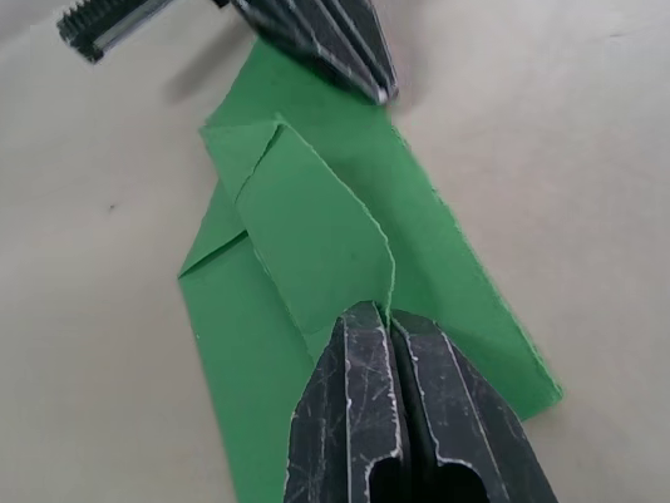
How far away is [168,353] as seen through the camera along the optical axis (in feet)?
0.487

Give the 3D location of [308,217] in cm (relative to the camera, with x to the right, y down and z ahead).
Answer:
(-0.7, -0.9, 12.6)

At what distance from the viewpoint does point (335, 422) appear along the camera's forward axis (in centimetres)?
6.3

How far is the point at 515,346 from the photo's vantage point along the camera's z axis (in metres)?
0.099

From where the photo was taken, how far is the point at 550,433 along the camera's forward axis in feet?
0.298

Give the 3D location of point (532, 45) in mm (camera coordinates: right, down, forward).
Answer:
(51, -53, 125)

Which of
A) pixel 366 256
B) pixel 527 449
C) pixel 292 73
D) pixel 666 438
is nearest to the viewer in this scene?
pixel 527 449

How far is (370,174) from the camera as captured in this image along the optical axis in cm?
13.1

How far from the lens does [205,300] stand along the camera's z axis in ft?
0.484

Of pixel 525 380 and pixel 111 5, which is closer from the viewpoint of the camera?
pixel 525 380

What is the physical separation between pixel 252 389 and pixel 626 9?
0.133 meters

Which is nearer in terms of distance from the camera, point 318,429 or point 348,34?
point 318,429

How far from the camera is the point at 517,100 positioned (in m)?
0.121

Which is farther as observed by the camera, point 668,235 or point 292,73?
point 292,73

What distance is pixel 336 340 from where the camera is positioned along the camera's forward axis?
0.257ft

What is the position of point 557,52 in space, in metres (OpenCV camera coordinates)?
(0.056, -0.050, 0.121)

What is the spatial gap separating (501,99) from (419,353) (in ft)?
0.256

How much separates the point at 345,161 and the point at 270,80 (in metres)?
0.043

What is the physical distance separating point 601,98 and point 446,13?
0.051 metres

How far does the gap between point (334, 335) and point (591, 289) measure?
0.056 metres

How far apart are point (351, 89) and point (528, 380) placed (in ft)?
0.296

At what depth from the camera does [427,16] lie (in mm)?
140

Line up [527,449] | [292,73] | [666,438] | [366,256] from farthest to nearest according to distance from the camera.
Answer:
1. [292,73]
2. [366,256]
3. [666,438]
4. [527,449]
